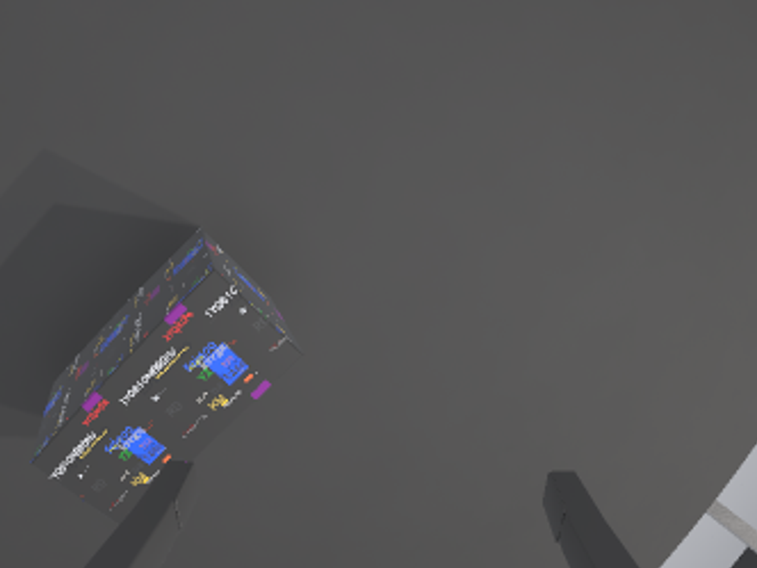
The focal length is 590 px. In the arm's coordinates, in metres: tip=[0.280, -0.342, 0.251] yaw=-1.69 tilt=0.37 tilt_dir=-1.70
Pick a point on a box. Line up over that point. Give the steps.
Box: pixel (163, 377)
Spot straight below the gripper: (250, 276)
Gap right in the picture ≈ -0.049 m
Gap up in the picture ≈ -0.014 m
Picture right, in the arm's axes = (cos(yaw), sin(yaw)) = (cos(-1.69), sin(-1.69)) = (-0.119, -0.993)
Picture up, in the arm's axes = (-sin(yaw), cos(yaw)) = (0.993, -0.119)
Move = gap right × picture right + gap up × picture up = -0.049 × (-0.119, -0.993) + (-0.014) × (0.993, -0.119) = (-0.008, 0.050) m
New position = tip + move = (0.280, -0.342) + (-0.008, 0.050) = (0.272, -0.292) m
Length of the move = √((-0.008)² + 0.050²) = 0.051 m
Lined up before moving (within 0.02 m)? 0.051 ≥ 0.02, so no
